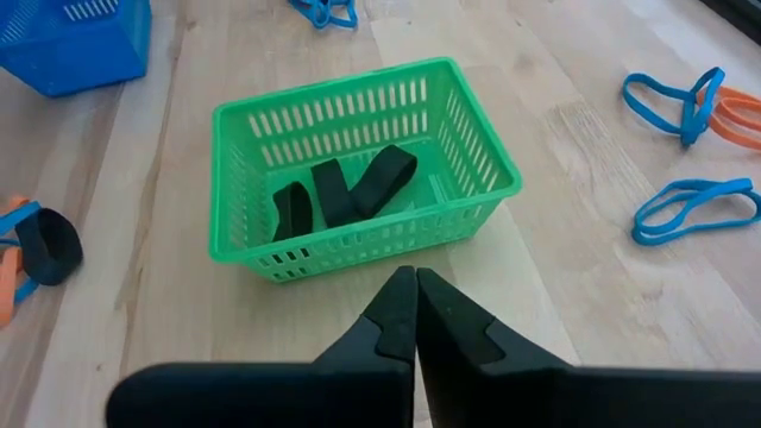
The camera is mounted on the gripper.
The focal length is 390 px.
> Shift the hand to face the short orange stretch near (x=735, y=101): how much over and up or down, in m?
right 0.238 m; up 0.037 m
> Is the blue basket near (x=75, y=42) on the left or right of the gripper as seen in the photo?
left
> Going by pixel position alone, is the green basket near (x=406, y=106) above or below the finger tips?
above
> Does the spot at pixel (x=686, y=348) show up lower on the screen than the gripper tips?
yes
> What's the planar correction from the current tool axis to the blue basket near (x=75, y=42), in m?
left 0.258 m; up 0.079 m
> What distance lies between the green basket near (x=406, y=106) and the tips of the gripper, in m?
approximately 0.174 m
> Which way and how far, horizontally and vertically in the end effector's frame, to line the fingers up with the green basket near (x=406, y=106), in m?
right 0.004 m; up 0.034 m
